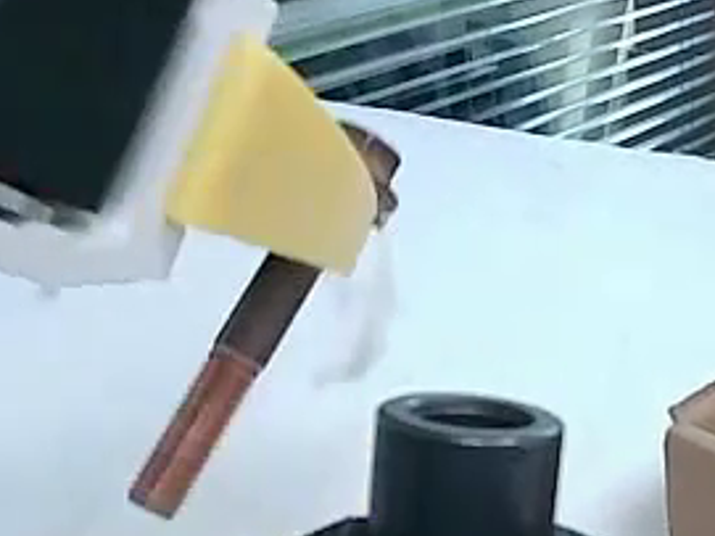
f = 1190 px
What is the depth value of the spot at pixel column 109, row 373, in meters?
0.411
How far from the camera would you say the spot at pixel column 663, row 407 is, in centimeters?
33.6
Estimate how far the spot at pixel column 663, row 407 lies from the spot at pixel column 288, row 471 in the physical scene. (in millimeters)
109
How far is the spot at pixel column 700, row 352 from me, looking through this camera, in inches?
14.4
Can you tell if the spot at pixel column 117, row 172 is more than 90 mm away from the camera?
yes
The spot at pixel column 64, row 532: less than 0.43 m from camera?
yes
